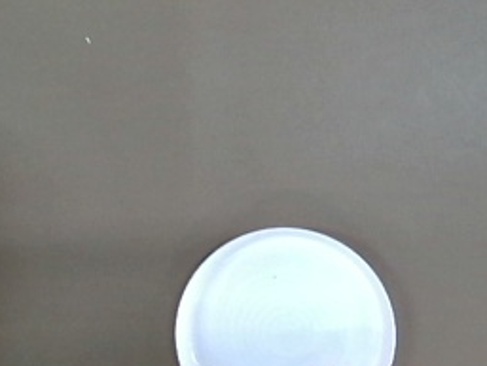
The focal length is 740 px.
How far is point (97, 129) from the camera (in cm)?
61.0
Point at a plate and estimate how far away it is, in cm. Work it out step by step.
Location: (281, 310)
Endpoints: (177, 334), (395, 334)
Apparent size = 395 - 177 = 218 px
Actual size ≈ 18.4 cm
Depth = focal length * actual size / apparent size = 740 * 18.4 / 218 = 62.5 cm
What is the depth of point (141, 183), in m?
0.616
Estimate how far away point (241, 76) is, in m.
0.600
